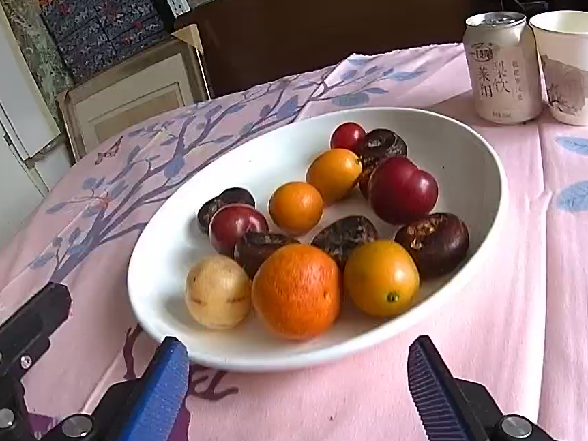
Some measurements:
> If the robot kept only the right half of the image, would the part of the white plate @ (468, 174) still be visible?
Yes.
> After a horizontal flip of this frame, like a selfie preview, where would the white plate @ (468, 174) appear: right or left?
Left.
